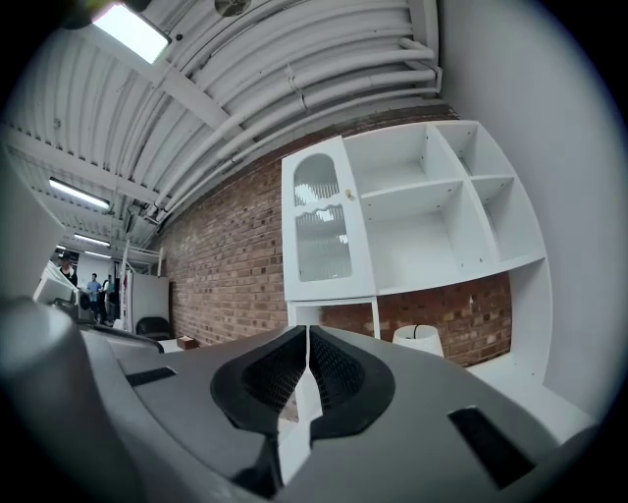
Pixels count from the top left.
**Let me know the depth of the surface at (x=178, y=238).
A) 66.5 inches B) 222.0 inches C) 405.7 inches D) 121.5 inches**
A

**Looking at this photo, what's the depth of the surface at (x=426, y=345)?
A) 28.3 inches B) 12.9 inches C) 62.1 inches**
B

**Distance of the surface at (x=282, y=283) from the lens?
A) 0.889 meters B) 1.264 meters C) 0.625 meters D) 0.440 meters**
A

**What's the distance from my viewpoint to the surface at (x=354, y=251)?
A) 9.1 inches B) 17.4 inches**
B

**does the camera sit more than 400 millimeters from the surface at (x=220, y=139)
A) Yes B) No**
A

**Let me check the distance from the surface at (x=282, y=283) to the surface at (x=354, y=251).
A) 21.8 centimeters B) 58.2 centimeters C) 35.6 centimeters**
B

